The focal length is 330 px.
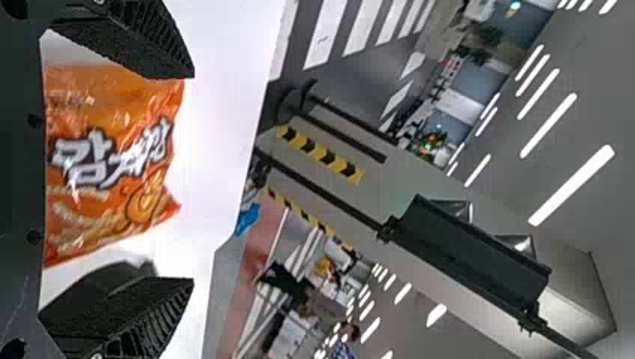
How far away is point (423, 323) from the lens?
5778mm

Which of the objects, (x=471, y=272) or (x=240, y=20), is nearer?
(x=240, y=20)

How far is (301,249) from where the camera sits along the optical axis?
23.563 ft

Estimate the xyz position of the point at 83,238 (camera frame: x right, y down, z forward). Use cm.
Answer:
(-25.2, 6.5, 34.5)

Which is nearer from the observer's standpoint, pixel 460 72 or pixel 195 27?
pixel 195 27

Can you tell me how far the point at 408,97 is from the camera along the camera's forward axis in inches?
358.80

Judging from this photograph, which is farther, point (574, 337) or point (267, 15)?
point (574, 337)

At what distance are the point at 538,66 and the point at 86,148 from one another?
10.931 m

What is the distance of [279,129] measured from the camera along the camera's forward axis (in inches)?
104.91

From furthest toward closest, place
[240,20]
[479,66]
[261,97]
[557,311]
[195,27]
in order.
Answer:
[479,66] > [557,311] > [261,97] > [240,20] > [195,27]

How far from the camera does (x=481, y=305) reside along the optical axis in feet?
8.002

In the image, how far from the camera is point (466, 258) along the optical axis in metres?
1.584

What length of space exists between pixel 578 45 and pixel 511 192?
3.803m

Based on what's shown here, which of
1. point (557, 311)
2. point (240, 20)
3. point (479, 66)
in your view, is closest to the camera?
point (240, 20)

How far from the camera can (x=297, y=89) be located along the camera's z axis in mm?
2534

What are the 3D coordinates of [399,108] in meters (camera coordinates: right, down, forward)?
(2.151, -1.844, 8.577)

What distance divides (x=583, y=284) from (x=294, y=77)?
2.576 m

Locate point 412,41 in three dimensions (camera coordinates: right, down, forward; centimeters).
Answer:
(160.2, -231.8, 545.9)

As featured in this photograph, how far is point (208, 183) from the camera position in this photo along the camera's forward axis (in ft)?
2.114

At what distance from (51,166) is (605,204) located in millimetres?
3781

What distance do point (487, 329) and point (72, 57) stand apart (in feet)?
9.790

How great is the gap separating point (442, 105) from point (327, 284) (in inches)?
338.47

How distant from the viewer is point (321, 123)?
245.8 centimetres
